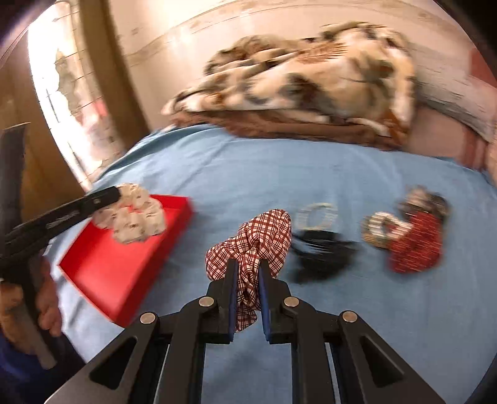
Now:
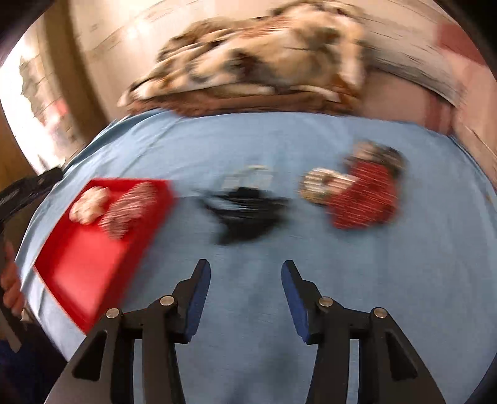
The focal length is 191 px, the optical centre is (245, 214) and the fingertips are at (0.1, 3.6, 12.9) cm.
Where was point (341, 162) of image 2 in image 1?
[396, 206]
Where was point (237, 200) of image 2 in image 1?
[312, 242]
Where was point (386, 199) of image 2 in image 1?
[434, 247]
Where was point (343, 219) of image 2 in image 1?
[400, 264]
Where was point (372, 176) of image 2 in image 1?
[425, 225]
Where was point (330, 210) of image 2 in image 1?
[389, 255]
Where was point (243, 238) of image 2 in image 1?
[317, 278]
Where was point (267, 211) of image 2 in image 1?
[340, 254]
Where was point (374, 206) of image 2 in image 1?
[425, 254]
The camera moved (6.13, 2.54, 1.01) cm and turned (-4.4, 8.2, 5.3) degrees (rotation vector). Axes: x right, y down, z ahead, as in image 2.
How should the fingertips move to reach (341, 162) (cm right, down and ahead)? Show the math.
In image 1: (396, 206)
Lens distortion: noticeable, but triangulation still works here
Corrected for the turn = (396, 206) rotated by (4.4, -8.2, -5.3) degrees = (355, 181)
Shift in y = 181 - 162 = 19 px
Pixels from centre = 181 - 214 = -33 px
Depth = (focal length · move down - pixels from centre · move ahead) / shift = (191 · 2.54 - (-33) · 1.01) / 19 = (485.14 - (-33.33)) / 19 = 518.47 / 19 = 27.3 cm
Right of the camera ≈ 15.6 cm
Down from the camera ≈ -8.4 cm
From the fingertips = (right, down, depth) - fingertips = (15.6, -8.4, 27.3) - (0.1, 3.6, 12.9) = (15.5, -12.0, 14.4) cm
Between the fingers? no
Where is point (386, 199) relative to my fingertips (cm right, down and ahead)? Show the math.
In image 1: (434, 247)
Lens distortion: too large to triangulate
Depth ≈ 17.0 cm
Right of the camera ≈ 15.7 cm
Down from the camera ≈ -1.7 cm
From the fingertips = (right, down, depth) - fingertips = (15.7, -1.7, 17.0) - (0.1, 3.6, 12.9) = (15.6, -5.3, 4.1) cm
Between the fingers? no
